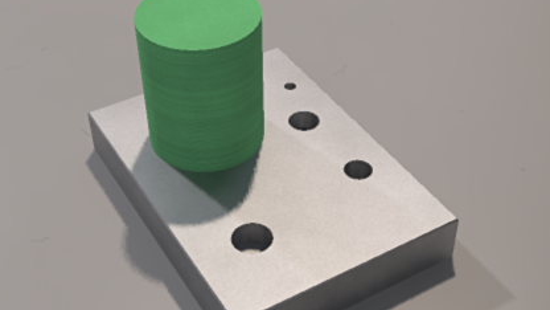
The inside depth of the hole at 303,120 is 0.3 in.
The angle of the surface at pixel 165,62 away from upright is 0°.
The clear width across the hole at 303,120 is 0.4 in.
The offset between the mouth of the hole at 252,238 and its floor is 0.3 in.
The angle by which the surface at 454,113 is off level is 0°.
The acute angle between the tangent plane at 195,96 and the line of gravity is 0°.
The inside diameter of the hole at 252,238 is 0.5 in.
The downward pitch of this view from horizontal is 41°.
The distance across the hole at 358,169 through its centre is 0.4 in.
